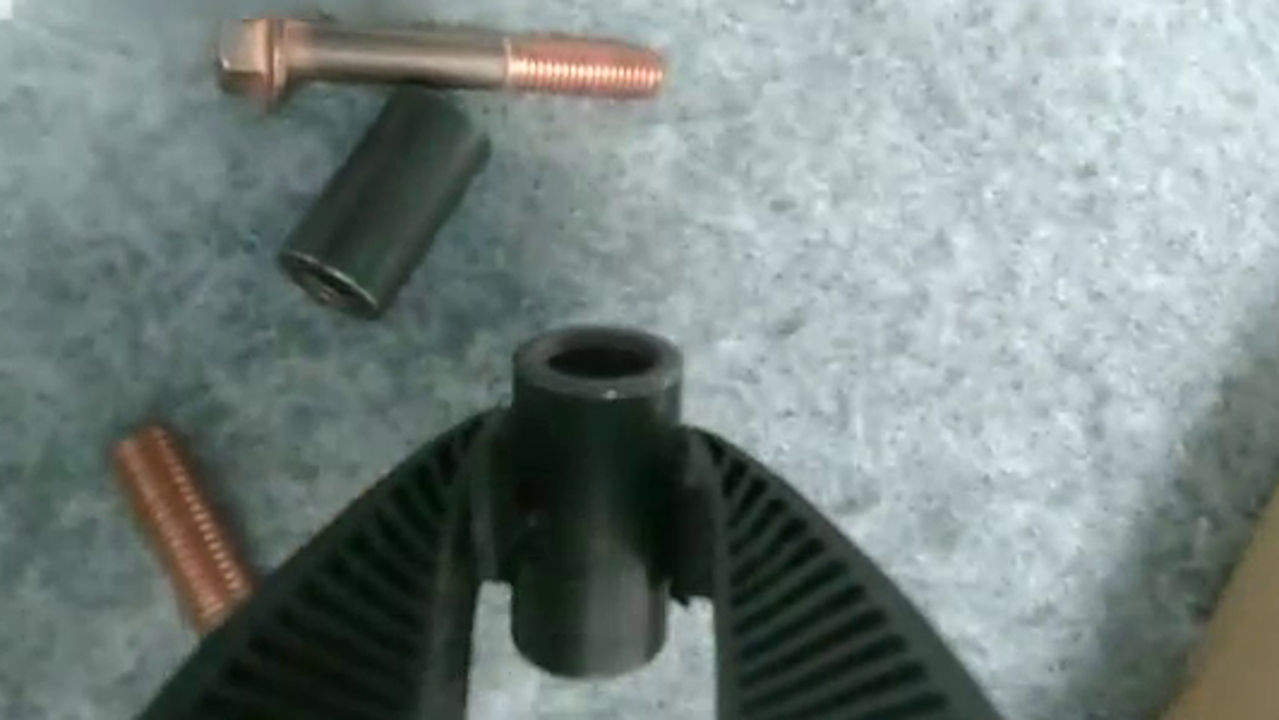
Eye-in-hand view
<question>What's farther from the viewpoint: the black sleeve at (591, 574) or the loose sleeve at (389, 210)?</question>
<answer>Farther: the loose sleeve</answer>
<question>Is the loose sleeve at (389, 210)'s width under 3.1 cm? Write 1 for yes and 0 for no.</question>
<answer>1</answer>
